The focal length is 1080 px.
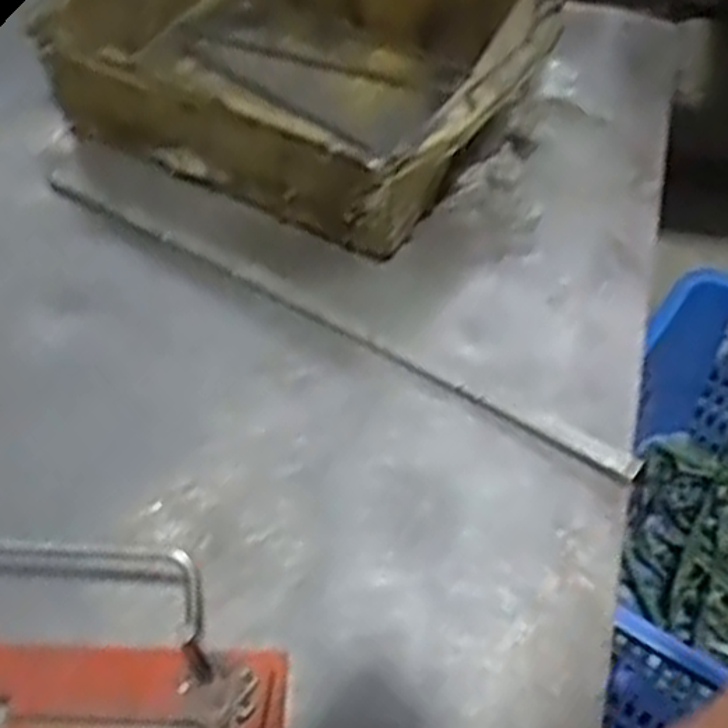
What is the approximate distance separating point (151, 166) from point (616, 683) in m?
0.67

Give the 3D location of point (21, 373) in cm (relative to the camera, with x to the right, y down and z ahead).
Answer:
(-16.9, 0.5, 53.7)

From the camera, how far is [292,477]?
1.667 ft

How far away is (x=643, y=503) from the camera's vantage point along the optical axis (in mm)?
1213

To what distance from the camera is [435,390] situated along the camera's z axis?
52.6cm

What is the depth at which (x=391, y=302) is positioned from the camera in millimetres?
561

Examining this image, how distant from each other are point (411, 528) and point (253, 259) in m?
0.17

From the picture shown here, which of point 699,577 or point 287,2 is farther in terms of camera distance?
point 699,577

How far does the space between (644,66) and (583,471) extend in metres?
0.31

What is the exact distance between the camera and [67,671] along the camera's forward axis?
442 mm

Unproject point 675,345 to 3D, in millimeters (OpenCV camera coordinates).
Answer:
(342, -20, 1175)

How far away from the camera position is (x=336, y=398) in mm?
528

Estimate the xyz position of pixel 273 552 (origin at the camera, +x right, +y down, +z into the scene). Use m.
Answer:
(-0.040, 0.084, 0.485)

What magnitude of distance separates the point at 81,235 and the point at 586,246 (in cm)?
27.3

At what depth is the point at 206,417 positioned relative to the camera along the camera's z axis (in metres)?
0.53

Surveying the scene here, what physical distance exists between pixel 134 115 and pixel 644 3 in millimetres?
1224

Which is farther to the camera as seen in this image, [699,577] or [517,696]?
[699,577]

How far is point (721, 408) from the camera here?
1.22 meters

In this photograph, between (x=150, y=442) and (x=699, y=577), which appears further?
(x=699, y=577)

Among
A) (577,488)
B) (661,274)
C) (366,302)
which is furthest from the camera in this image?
(661,274)

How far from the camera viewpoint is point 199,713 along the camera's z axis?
428 mm

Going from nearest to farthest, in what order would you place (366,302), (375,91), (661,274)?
(366,302)
(375,91)
(661,274)
